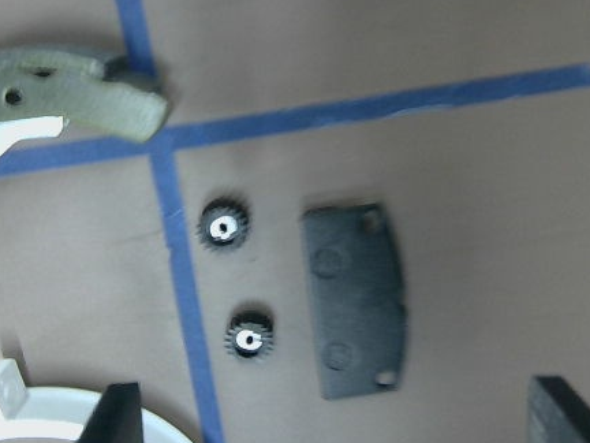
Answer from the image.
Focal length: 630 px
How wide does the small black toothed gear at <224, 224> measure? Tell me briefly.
About 0.023 metres across.

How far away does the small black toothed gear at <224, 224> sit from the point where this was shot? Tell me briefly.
About 0.299 metres from the camera.

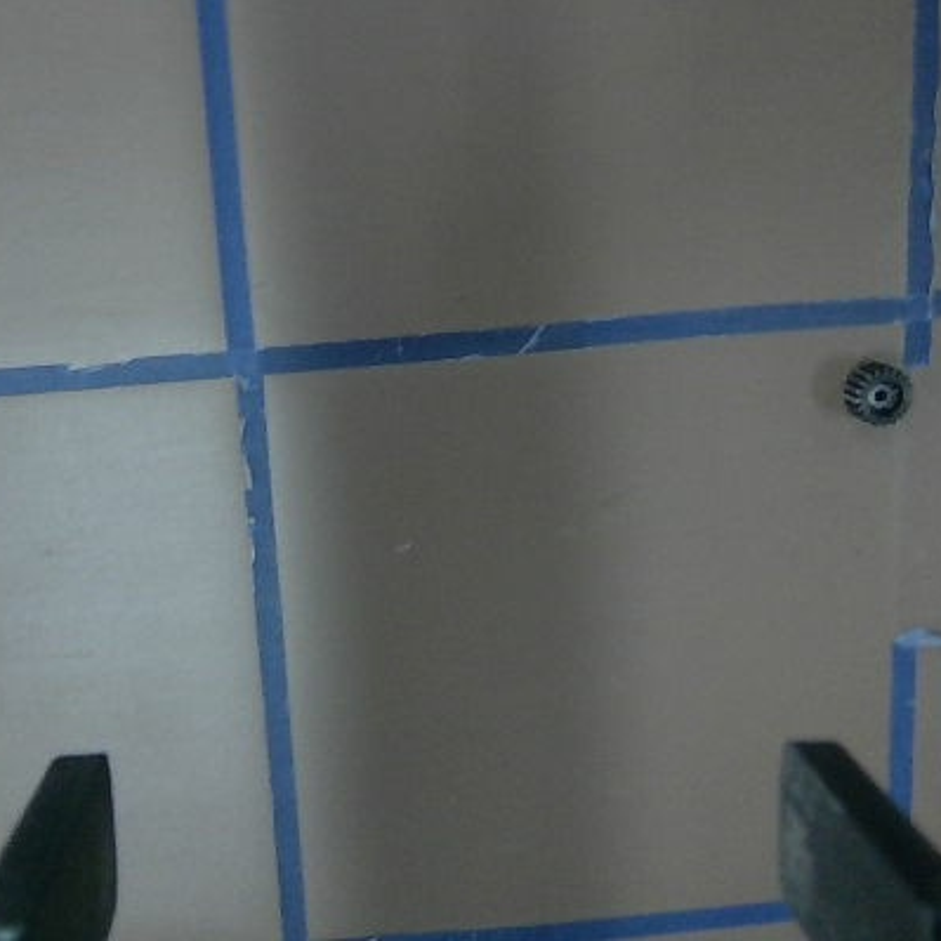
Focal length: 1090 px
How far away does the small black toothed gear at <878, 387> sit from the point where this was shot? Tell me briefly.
About 0.390 metres from the camera.

